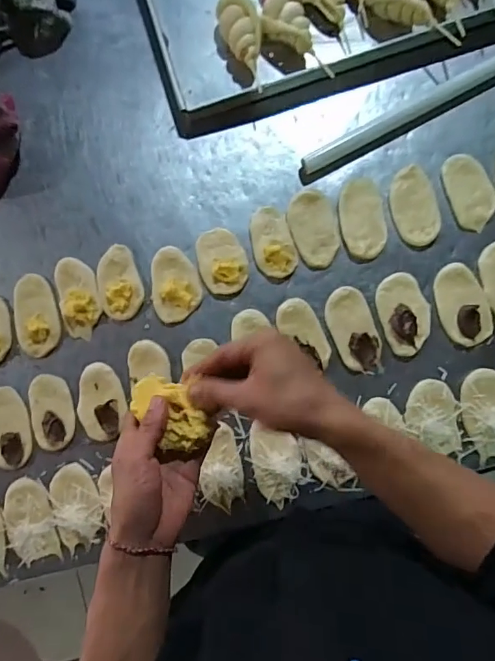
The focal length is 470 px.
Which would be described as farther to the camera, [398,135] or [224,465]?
[398,135]

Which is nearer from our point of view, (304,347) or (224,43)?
(304,347)

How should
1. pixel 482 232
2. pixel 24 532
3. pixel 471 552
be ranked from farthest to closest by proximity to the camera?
pixel 482 232 → pixel 24 532 → pixel 471 552

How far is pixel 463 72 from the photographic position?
2.112 feet

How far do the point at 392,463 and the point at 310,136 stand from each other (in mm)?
450

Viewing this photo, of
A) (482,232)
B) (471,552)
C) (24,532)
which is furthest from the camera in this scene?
(482,232)

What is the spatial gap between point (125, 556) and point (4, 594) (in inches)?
51.58

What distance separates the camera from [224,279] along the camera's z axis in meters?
0.580

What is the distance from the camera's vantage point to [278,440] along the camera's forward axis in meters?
0.552

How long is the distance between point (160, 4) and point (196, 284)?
1.272 feet

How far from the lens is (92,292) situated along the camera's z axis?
0.581m

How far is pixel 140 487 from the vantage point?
0.351 m

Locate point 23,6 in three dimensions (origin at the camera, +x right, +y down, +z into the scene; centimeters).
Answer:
(-28.3, -39.2, 60.4)

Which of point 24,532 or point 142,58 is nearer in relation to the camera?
point 24,532

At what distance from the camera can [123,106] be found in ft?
2.078

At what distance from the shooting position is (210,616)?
1.635ft

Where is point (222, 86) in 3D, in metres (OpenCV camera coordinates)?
(-0.038, -0.303, 0.636)

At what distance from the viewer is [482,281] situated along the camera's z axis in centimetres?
58.7

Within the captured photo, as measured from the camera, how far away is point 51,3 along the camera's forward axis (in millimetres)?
615

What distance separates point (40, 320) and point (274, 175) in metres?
0.348

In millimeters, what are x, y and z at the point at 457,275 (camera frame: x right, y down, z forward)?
(243, -57, 583)

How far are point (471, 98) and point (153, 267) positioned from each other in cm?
45.1

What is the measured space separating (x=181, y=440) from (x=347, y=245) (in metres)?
0.332
